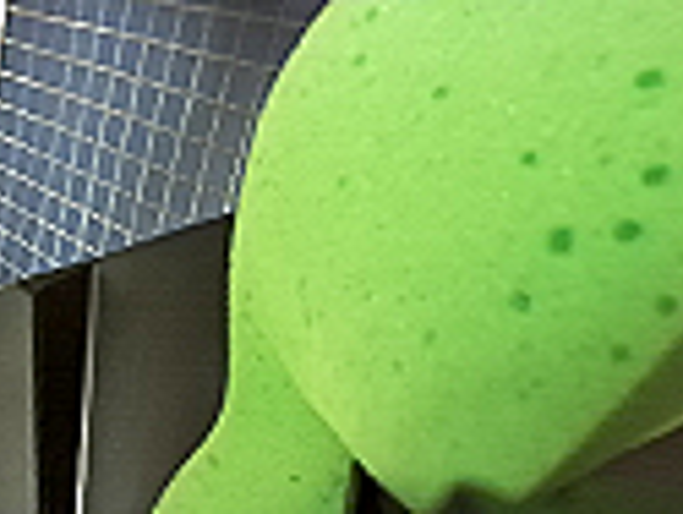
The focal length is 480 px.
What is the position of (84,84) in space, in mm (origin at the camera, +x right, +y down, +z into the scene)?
(-377, -253, 679)

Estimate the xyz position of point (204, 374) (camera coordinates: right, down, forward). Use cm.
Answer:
(-8.6, 7.4, 29.6)

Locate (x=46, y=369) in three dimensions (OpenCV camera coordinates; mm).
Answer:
(-215, 82, 333)

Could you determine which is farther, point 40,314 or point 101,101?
point 101,101

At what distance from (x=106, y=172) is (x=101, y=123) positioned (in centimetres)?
7.1

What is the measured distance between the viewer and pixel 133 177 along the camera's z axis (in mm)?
642

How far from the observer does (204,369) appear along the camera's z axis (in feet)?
0.972

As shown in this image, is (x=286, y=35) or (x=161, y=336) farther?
(x=286, y=35)

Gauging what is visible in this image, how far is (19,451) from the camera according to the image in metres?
0.326

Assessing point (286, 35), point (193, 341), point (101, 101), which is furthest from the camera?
point (101, 101)

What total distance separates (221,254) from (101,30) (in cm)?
54.5

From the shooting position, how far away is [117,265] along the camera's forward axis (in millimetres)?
357

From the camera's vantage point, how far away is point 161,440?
30.5 cm

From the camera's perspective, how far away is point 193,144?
0.593 m

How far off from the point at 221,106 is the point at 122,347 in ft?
1.118

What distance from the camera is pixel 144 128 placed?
0.628 metres

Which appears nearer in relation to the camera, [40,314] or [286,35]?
[40,314]

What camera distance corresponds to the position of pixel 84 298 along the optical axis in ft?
1.193

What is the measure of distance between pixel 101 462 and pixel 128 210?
40.3cm

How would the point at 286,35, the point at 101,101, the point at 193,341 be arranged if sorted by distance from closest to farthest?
1. the point at 193,341
2. the point at 286,35
3. the point at 101,101

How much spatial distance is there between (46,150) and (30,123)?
0.209ft

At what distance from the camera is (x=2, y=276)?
31.38 inches

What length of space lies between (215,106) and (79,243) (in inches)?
12.50
